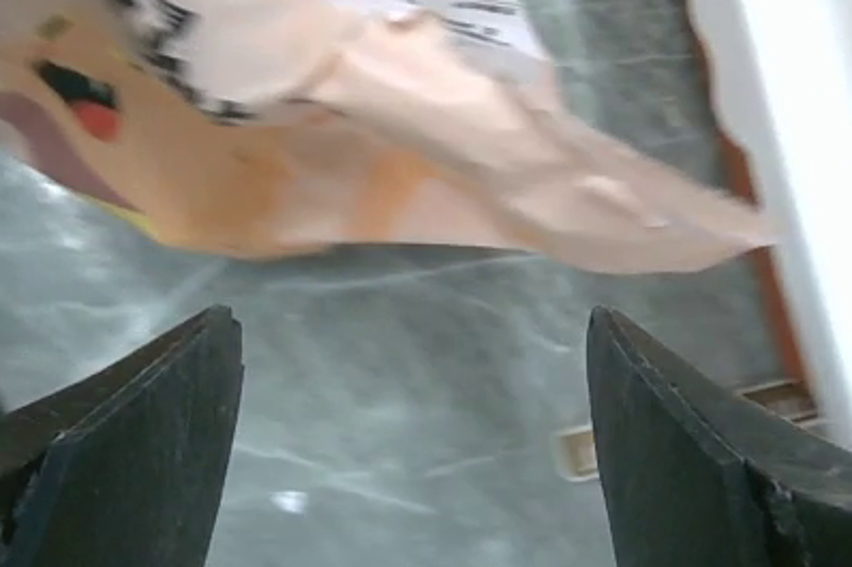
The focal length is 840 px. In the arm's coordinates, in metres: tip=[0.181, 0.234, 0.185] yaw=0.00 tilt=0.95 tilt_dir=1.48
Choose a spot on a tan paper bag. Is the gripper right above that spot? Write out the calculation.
Tan paper bag: pixel (202, 41)
Going straight down, the gripper lands at: (374, 305)
Offset right in the picture: about -0.039 m
Offset up in the picture: about 0.054 m
Picture right, in the arm's axes = (cos(yaw), sin(yaw)) = (cos(0.00), sin(0.00)) = (1.000, 0.000)
Picture up, in the arm's axes = (-sin(yaw), cos(yaw)) = (0.000, 1.000)
Move = offset right * picture right + offset up * picture up = -0.039 * (1.000, 0.000) + 0.054 * (0.000, 1.000) = (-0.039, 0.054) m
Goal = tip + move = (0.181, 0.234) + (-0.039, 0.054) = (0.142, 0.288) m
Distance to move = sqrt((-0.039)^2 + 0.054^2) = 0.067 m
Lined up (within 0.02 m)? 0.067 >= 0.02, so no
